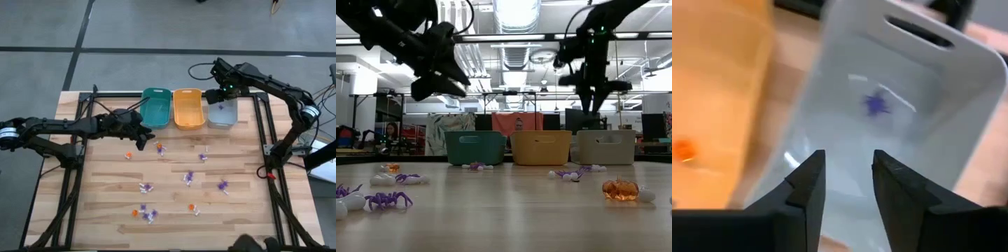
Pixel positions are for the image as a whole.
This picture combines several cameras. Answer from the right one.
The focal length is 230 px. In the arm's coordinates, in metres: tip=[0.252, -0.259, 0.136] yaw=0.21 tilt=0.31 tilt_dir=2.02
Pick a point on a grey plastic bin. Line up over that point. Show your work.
Grey plastic bin: at (974, 91)
Going straight down, the gripper lands at: (851, 134)
Gap right in the image: about 0.102 m
Gap up in the image: about 0.042 m
Image right, in the arm's axes = (cos(yaw), sin(yaw)) = (cos(0.21), sin(0.21)) = (0.978, 0.208)
Image up, in the arm's axes = (-sin(yaw), cos(yaw)) = (-0.208, 0.978)
Move = gap right * image right + gap up * image up = 0.102 * (0.978, 0.208) + 0.042 * (-0.208, 0.978) = (0.091, 0.062) m
Target = tip + move = (0.252, -0.259) + (0.091, 0.062) = (0.343, -0.197) m
Distance to move = sqrt(0.091^2 + 0.062^2) = 0.110 m
Lined up to begin with (within 0.02 m)? 0.110 >= 0.02, so no
